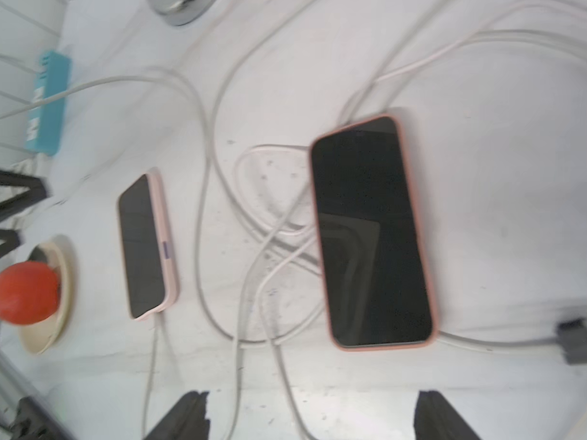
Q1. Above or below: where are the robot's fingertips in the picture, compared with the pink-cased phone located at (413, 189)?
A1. below

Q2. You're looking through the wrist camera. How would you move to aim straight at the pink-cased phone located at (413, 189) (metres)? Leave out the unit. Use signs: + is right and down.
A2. 0.065, -0.009

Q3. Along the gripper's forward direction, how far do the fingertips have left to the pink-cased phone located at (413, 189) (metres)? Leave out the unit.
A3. 0.145

